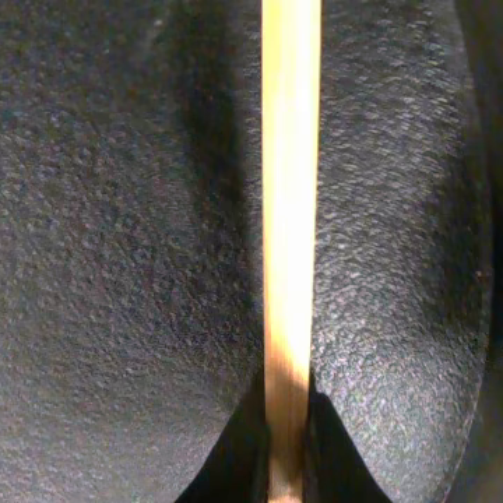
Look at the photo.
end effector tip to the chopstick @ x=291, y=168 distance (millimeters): 54
